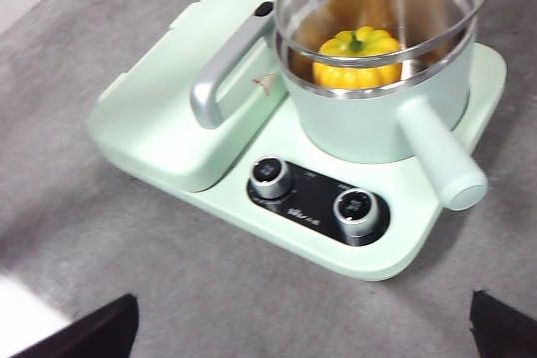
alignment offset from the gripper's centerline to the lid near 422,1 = 9.6cm right; 8.9cm up
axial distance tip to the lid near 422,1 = 29.5cm
